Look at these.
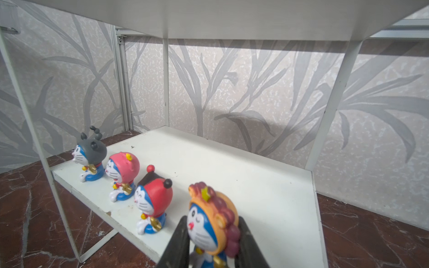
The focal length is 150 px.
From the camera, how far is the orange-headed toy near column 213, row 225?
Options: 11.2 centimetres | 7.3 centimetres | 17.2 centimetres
7.3 centimetres
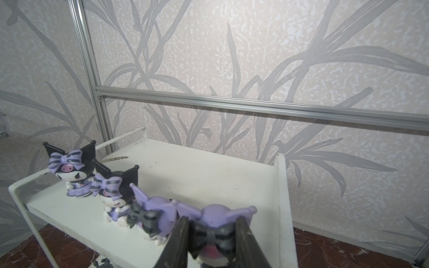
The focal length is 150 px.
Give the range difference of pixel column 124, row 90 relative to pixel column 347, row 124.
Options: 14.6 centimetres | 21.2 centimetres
14.6 centimetres
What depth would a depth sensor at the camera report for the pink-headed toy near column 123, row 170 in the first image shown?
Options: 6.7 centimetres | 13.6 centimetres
13.6 centimetres
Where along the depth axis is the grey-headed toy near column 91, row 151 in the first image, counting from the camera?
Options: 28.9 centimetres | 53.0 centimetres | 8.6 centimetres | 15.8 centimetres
15.8 centimetres
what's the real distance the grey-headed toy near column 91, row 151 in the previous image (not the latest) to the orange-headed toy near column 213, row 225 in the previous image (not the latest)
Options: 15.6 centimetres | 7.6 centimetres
15.6 centimetres
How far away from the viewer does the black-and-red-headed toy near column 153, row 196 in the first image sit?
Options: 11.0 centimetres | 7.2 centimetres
11.0 centimetres
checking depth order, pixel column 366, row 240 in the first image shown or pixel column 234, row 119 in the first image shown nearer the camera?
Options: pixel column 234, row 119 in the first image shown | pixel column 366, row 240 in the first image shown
pixel column 366, row 240 in the first image shown
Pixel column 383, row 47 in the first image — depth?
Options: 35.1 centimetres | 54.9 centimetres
35.1 centimetres
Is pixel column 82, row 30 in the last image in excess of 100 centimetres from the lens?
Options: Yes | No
No
